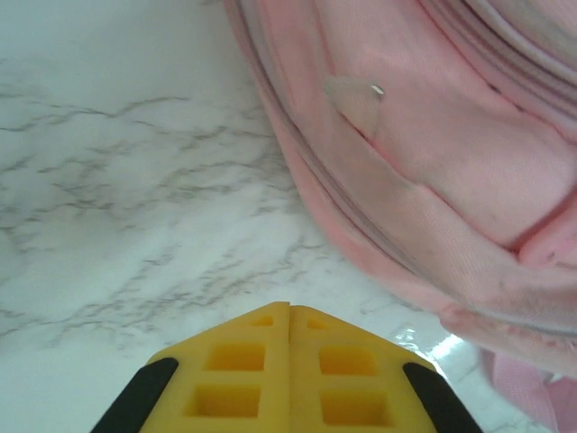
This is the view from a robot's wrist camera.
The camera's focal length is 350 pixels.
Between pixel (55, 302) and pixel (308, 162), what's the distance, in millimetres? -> approximately 128 mm
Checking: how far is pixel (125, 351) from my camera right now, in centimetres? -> approximately 15.9 cm
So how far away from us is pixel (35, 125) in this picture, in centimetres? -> approximately 15.5 cm
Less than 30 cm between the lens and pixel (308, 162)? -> yes
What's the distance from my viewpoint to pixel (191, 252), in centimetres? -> approximately 16.5 cm
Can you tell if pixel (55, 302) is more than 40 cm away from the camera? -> no
